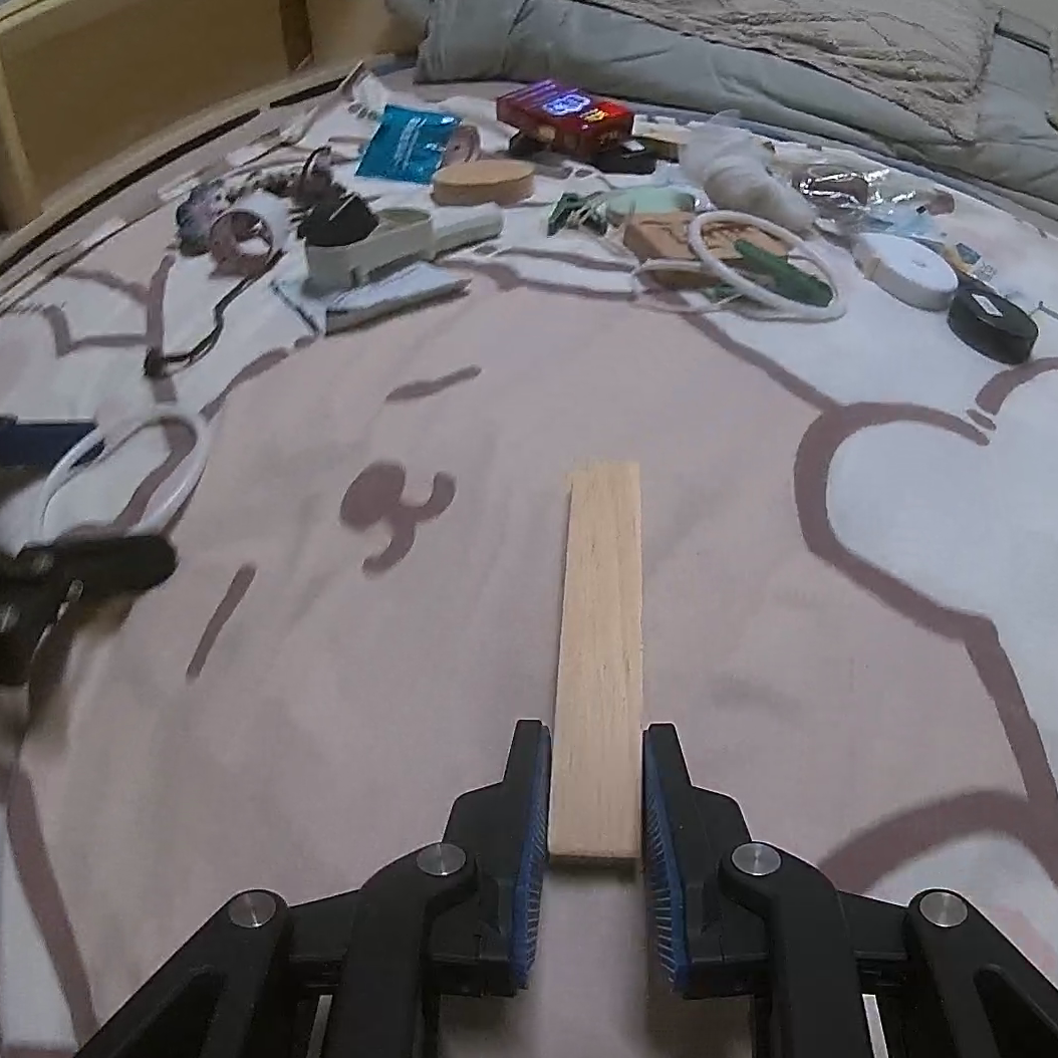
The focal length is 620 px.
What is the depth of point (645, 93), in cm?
57.7
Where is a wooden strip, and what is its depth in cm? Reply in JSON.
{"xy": [593, 820], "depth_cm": 11.0}
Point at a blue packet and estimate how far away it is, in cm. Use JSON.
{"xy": [410, 141], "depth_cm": 35.0}
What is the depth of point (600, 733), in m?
0.12
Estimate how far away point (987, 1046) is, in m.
0.04
